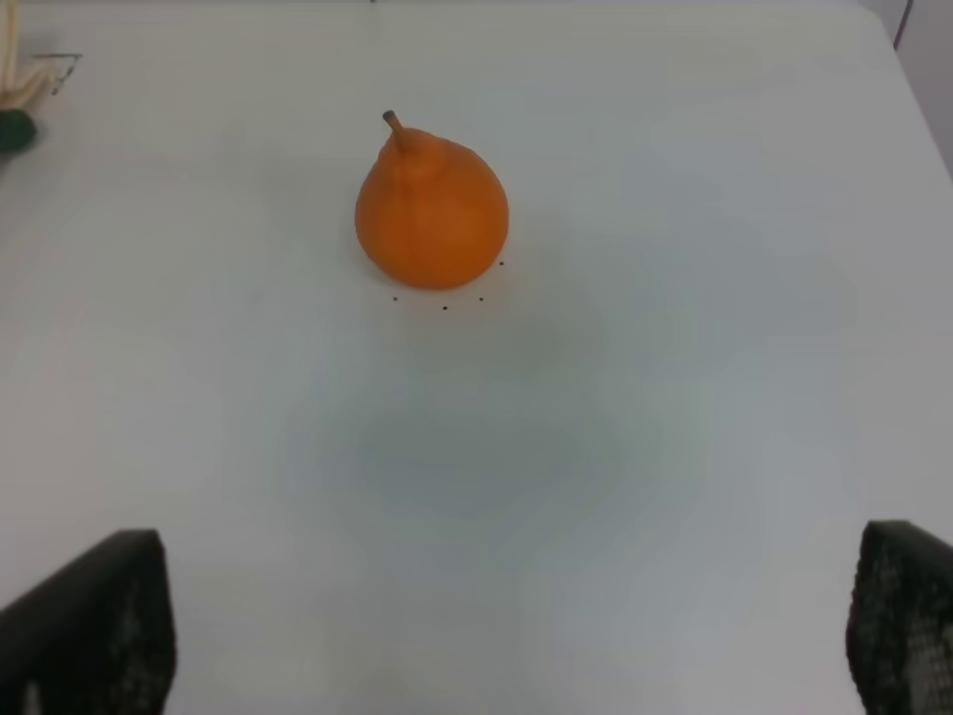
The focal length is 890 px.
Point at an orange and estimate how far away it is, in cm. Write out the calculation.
Position in the image: (432, 209)
Endpoints: (362, 187), (506, 231)
Size in the image = sqrt((506 - 362)^2 + (231 - 187)^2) = 151 px
True size: about 8.0 cm
Depth = focal length * true size / size in the image = 890 * 8.0 / 151 = 47.2 cm
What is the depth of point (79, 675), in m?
0.096
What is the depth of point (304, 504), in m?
0.418
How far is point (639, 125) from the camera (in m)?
0.592
